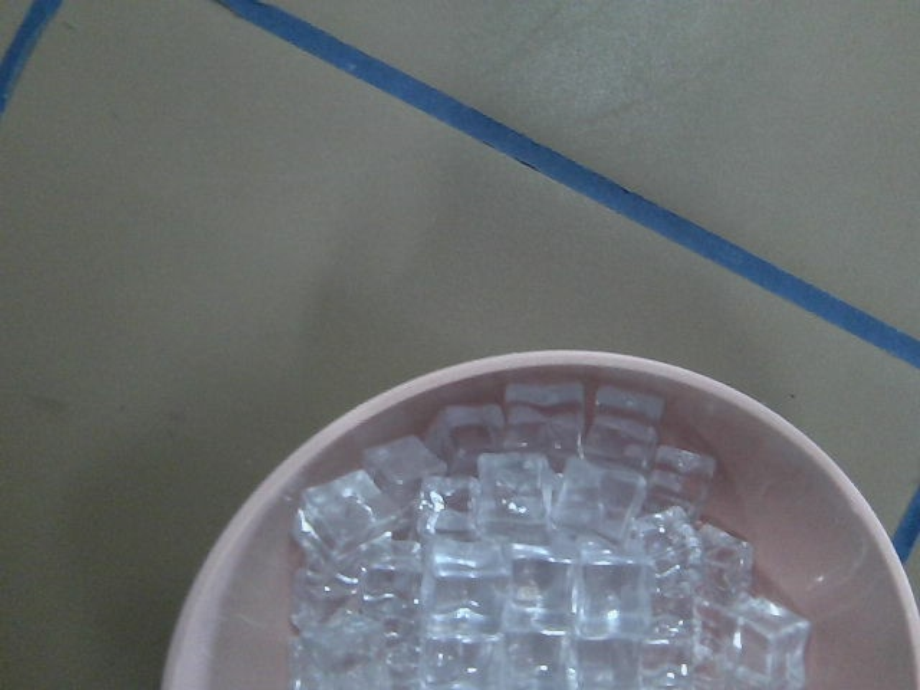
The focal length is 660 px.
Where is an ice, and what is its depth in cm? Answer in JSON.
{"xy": [598, 499], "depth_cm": 20.7}
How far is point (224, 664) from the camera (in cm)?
19.4
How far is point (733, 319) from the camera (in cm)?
27.0
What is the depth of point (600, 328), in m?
0.268
